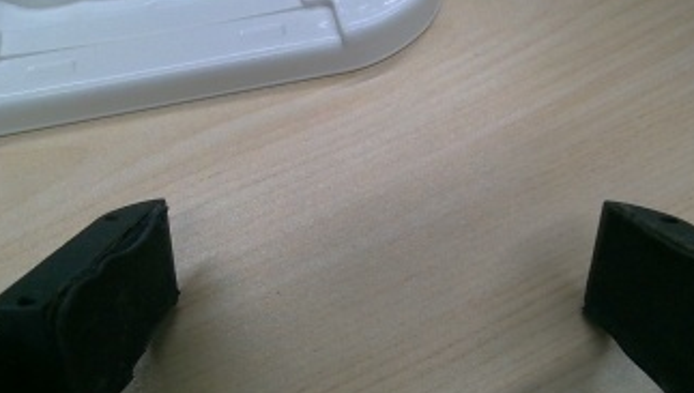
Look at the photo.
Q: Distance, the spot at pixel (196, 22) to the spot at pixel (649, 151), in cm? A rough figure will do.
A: Straight-line distance, the spot at pixel (196, 22) to the spot at pixel (649, 151): 12 centimeters.
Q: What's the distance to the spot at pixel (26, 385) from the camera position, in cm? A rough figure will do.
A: The range from the camera to the spot at pixel (26, 385) is 6 centimeters.
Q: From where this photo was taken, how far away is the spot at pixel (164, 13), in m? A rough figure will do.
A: The range from the camera to the spot at pixel (164, 13) is 0.13 meters.
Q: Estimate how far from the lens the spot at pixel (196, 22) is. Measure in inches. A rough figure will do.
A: In camera coordinates, the spot at pixel (196, 22) has a depth of 5 inches.
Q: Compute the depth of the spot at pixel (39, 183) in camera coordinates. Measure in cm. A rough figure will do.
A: The estimated depth of the spot at pixel (39, 183) from the camera is 11 centimeters.
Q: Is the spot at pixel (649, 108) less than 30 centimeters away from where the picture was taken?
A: Yep
